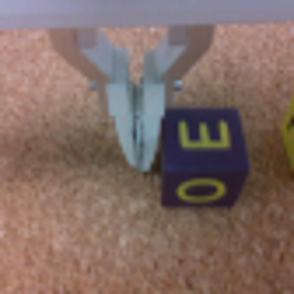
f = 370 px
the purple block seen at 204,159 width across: 0.03 m.
